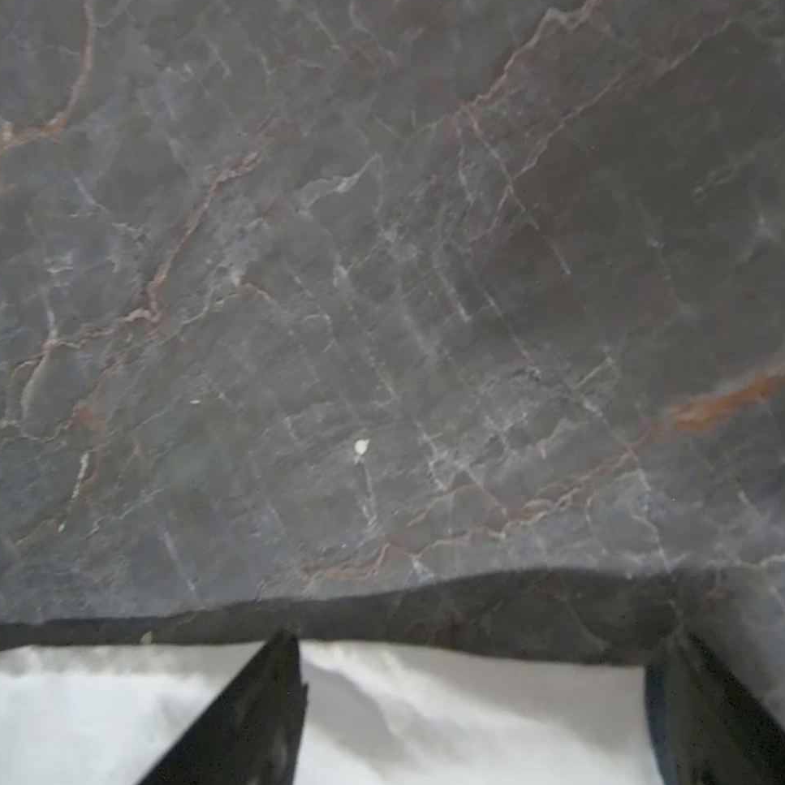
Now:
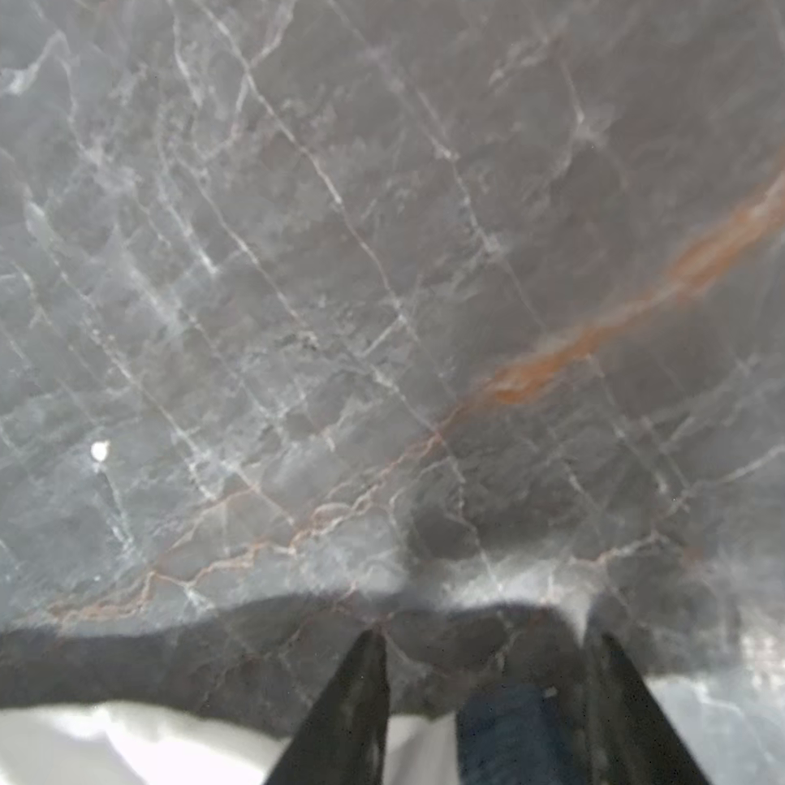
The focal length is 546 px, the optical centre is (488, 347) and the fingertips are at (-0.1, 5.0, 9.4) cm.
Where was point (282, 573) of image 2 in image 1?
[493, 553]
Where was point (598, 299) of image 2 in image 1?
[770, 354]
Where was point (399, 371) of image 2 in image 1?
[604, 400]
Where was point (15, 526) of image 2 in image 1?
[287, 500]
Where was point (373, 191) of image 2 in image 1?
[595, 267]
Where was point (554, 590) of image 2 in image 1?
[721, 586]
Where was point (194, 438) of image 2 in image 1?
[435, 442]
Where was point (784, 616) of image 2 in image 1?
out of view
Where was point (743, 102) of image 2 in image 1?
out of view
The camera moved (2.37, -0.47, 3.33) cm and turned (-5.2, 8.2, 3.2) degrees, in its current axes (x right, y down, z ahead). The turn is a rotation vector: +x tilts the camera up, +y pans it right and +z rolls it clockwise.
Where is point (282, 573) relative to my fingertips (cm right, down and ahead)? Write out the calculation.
Same point in image 1: (493, 553)
Lens distortion: small
With the camera's turn undone = (493, 553) rotated by (5.2, -8.2, -3.2) degrees = (425, 501)
Shift in x = 425 - 282 = 143 px
Pixels from centre = 425 - 488 = -63 px
Depth = (focal length * move right - pixels from centre * move ahead) / shift = (546 * 2.37 - (-63) * 3.33) / 143 = (1294.02 - (-209.79)) / 143 = 1503.81 / 143 = 10.5 cm
Right of the camera ~ -3.9 cm
Down from the camera ~ 4.1 cm
Offset = (right, down, depth) - fingertips = (-3.9, 4.1, 10.5) - (-0.1, 5.0, 9.4) = (-3.8, -0.9, 1.1) cm
Between the fingers? maybe
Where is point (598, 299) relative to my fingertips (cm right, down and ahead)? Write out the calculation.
Same point in image 1: (770, 354)
Lens distortion: small
With the camera's turn undone = (770, 354) rotated by (5.2, -8.2, -3.2) degrees = (677, 293)
Shift in x = 677 - 598 = 79 px
Pixels from centre = 677 - 488 = 189 px
Depth = (focal length * move right - pixels from centre * move ahead) / shift = (546 * 2.37 - 189 * 3.33) / 79 = (1294.02 - 629.37) / 79 = 664.65 / 79 = 8.4 cm
Right of the camera = (x - centre x) * depth / focal length = (598 - 488) * 8.4 / 546 = 1.7 cm
Down from the camera = (y - centre y) * depth / focal length = (299 - 347) * 8.4 / 546 = -0.7 cm
Offset = (right, down, depth) - fingertips = (1.7, -0.7, 8.4) - (-0.1, 5.0, 9.4) = (1.8, -5.7, -1.0) cm
Between the fingers? no
